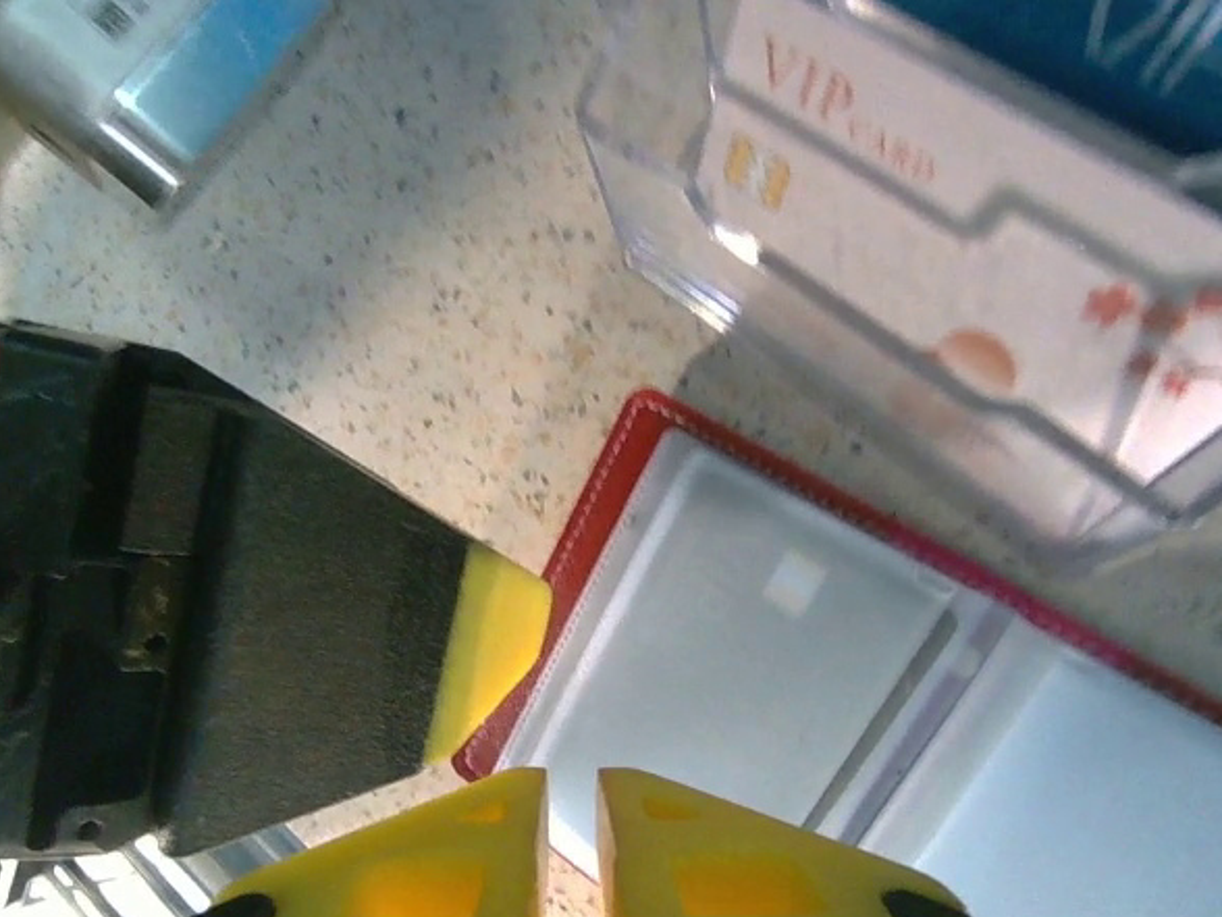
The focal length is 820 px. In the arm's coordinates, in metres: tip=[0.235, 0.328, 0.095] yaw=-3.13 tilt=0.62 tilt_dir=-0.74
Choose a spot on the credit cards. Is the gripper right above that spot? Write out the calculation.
Credit cards: pixel (869, 179)
Going straight down, the gripper lands at: (744, 666)
Offset right in the image ~ 0.026 m
Offset up in the image ~ 0.081 m
Image right, in the arm's axes = (cos(yaw), sin(yaw)) = (cos(-3.13), sin(-3.13)) = (-1.000, -0.012)
Image up, in the arm's axes = (-sin(yaw), cos(yaw)) = (0.012, -1.000)
Move = offset right * image right + offset up * image up = 0.026 * (-1.000, -0.012) + 0.081 * (0.012, -1.000) = (-0.025, -0.081) m
New position = tip + move = (0.235, 0.328) + (-0.025, -0.081) = (0.210, 0.247) m
Length of the move = sqrt((-0.025)**2 + (-0.081)**2) = 0.085 m
Lined up (within 0.02 m)? 0.085 >= 0.02, so no
